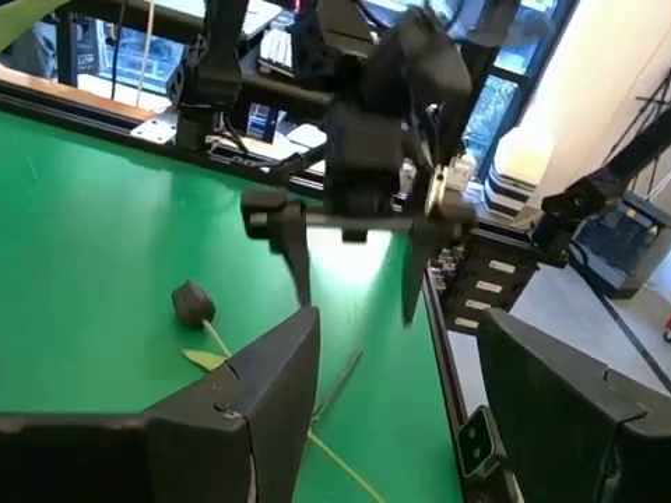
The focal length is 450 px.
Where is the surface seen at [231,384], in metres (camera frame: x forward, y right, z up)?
(0.069, -0.016, -0.020)

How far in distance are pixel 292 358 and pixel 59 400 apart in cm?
32.9

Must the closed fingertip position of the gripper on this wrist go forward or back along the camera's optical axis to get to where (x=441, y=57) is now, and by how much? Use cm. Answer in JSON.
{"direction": "forward", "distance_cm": 22.0}

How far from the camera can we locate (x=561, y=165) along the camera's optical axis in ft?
10.395

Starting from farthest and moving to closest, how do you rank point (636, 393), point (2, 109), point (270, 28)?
point (270, 28), point (2, 109), point (636, 393)

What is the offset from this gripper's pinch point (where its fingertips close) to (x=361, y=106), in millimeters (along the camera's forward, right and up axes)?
(257, 8, 137)

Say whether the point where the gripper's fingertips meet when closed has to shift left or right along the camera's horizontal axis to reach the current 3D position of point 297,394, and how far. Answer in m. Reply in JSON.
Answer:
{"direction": "left", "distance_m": 0.021}

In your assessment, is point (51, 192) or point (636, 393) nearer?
point (636, 393)

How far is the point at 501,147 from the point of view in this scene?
10.189ft

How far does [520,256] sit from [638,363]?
1842 millimetres

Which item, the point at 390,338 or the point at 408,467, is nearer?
the point at 408,467

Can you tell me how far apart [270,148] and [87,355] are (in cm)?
50.8

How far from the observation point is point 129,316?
1.361ft

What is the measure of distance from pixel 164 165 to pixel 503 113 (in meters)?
3.190

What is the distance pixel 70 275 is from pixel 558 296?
2532mm

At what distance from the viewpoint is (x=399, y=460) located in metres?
0.368

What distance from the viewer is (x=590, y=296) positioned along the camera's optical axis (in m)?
2.581

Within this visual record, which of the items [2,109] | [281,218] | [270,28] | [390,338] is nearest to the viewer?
[281,218]

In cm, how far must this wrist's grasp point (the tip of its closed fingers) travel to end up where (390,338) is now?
39.8

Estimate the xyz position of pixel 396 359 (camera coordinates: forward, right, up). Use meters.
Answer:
(0.470, 0.064, -0.113)

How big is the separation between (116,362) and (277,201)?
18.8 centimetres

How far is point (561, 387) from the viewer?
69 millimetres

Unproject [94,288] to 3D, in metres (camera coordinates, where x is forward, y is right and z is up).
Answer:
(0.430, -0.226, -0.035)

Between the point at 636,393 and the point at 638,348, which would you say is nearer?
the point at 636,393

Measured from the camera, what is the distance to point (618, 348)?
7.156ft

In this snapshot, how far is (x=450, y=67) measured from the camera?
1.083 feet

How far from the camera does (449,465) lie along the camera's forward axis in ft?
1.235
